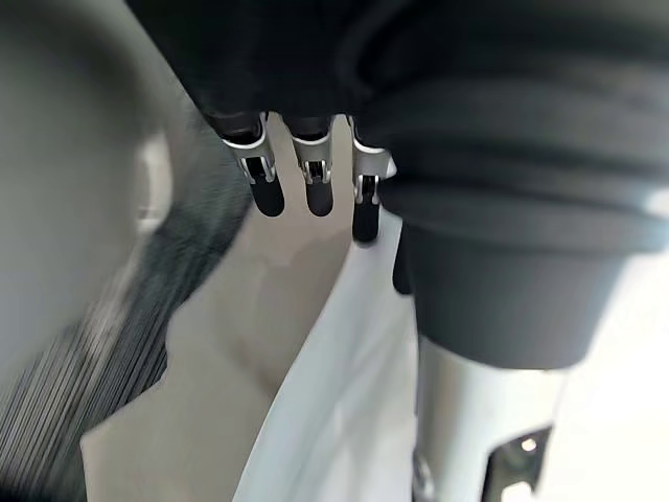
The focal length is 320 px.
How far off is the point at (482, 471) from whoever took this picture?
(1) 74 millimetres (2) 40 millimetres
Answer: 1
Tell me if the point at (153, 22) is beyond 46 millimetres from the camera.
(1) Yes (2) No
Answer: 1
Checking: how far is the point at (101, 165) from my camera right now?
(1) 110 millimetres (2) 72 millimetres (3) 169 millimetres (4) 47 millimetres
Answer: 3
